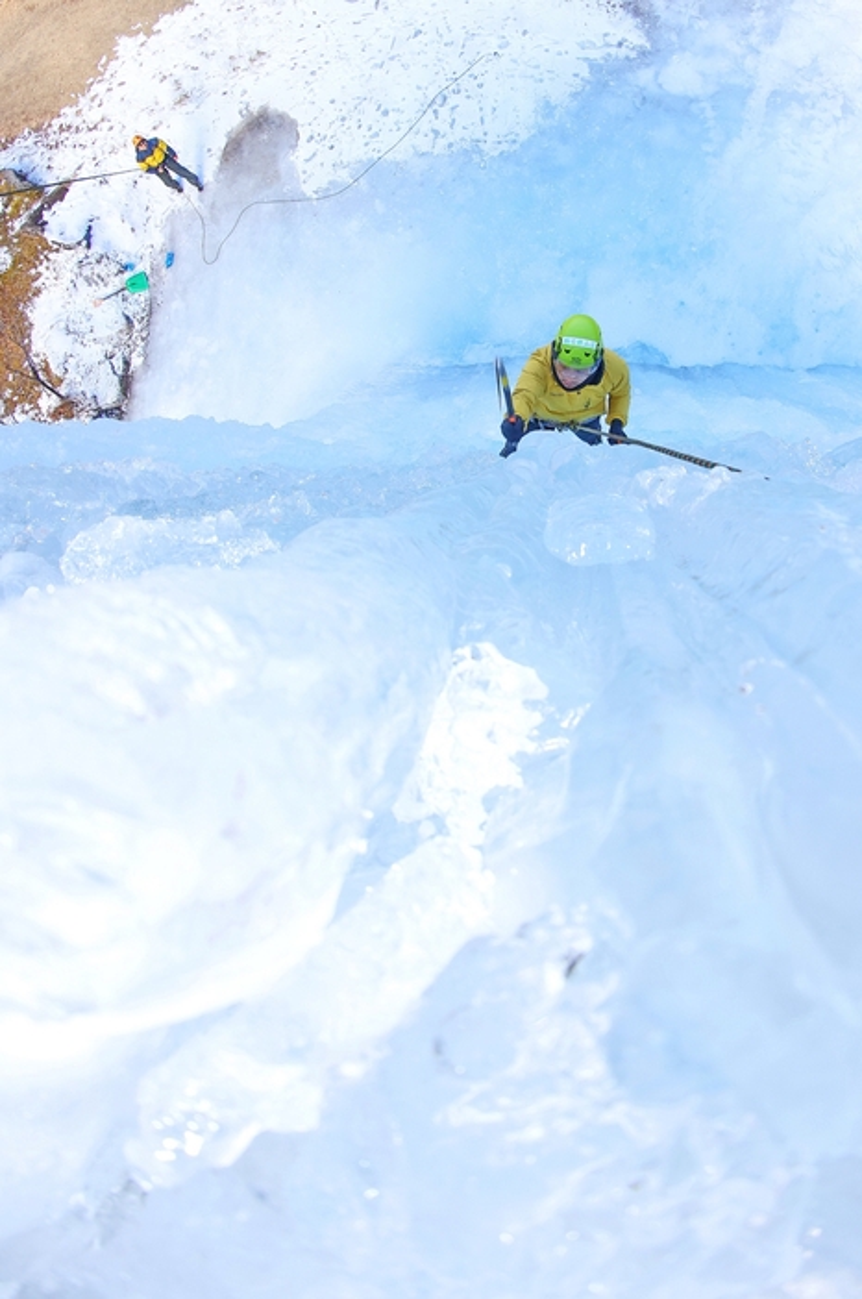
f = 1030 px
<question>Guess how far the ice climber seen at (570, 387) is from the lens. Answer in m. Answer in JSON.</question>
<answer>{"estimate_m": 4.730}</answer>
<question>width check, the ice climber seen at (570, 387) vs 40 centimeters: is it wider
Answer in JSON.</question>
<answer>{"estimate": true}</answer>
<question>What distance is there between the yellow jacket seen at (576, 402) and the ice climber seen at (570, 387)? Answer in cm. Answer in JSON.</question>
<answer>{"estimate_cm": 14.7}</answer>
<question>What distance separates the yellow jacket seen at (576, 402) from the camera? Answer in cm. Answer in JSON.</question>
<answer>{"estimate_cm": 486.5}</answer>
